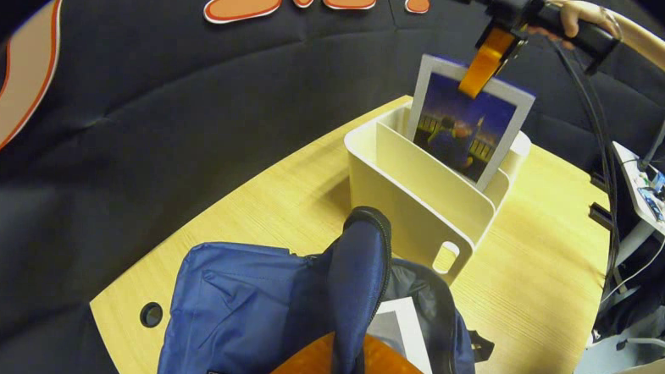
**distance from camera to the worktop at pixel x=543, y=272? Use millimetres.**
406 millimetres.

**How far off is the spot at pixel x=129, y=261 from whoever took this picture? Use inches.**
17.7 inches.

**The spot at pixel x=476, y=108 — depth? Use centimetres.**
33.5 centimetres.

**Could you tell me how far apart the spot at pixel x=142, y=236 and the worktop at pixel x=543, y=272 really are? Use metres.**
0.834 metres.

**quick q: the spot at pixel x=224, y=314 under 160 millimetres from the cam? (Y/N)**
N.

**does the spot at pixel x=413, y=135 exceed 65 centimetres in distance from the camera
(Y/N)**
N.

